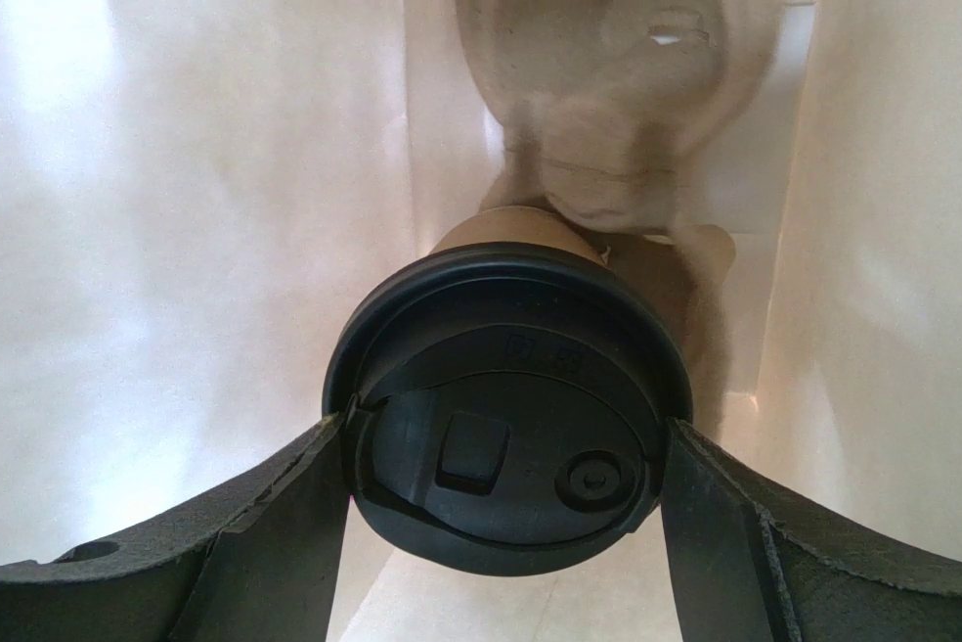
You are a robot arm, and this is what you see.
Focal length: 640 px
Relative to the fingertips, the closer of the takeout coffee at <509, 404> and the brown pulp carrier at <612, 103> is the takeout coffee.
